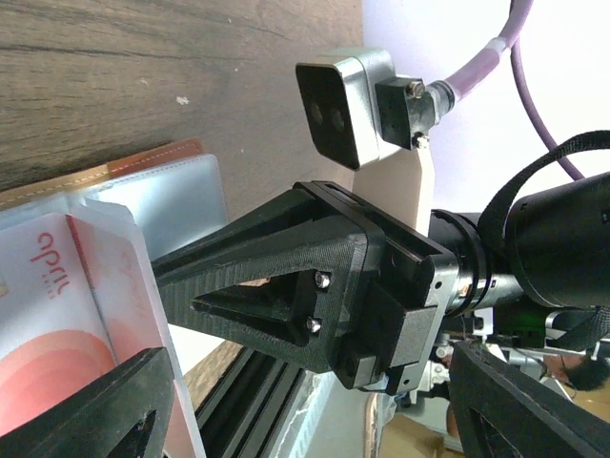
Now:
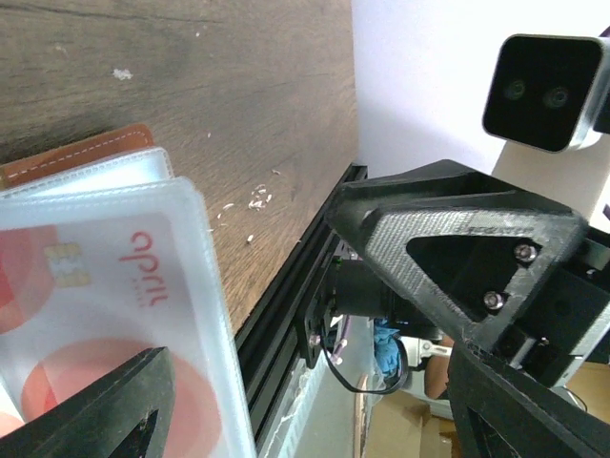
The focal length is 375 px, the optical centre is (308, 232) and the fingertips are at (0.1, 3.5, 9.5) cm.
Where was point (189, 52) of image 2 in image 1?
[229, 83]
